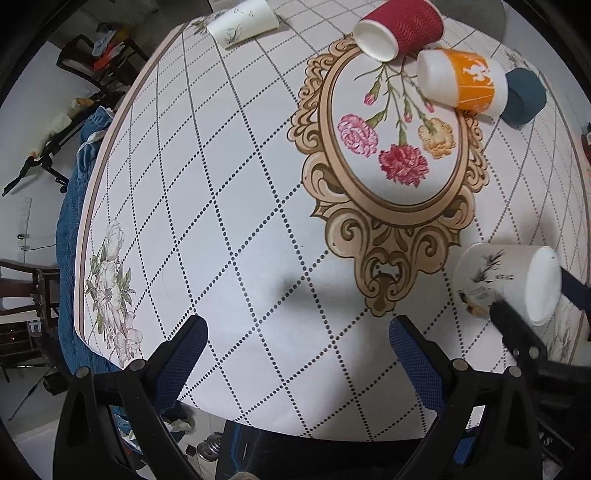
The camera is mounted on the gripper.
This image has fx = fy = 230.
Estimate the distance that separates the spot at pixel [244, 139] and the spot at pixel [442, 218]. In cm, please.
Roughly 20.9 centimetres
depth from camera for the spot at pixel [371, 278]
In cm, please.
Roughly 18.4 centimetres
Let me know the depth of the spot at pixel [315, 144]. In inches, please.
Roughly 7.9 inches
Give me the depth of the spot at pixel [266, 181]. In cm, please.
Roughly 20.4 centimetres
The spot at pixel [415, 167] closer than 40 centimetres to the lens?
Yes
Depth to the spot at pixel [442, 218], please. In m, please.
Roughly 0.178 metres
